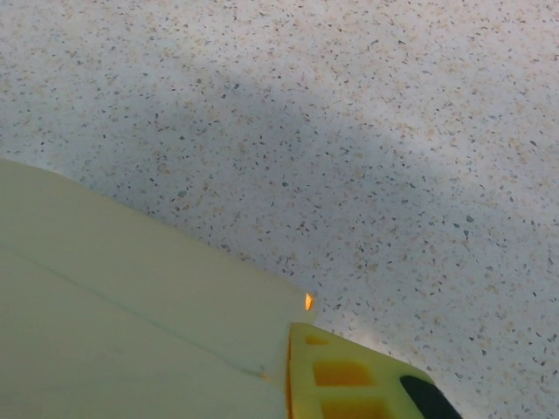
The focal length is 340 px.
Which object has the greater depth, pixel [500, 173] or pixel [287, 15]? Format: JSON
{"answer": "pixel [287, 15]"}
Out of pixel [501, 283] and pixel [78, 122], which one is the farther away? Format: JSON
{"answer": "pixel [78, 122]"}
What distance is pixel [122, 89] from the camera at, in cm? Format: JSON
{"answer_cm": 23.5}
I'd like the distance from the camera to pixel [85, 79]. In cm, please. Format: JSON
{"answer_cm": 23.8}
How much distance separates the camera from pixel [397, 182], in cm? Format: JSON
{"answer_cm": 20.7}
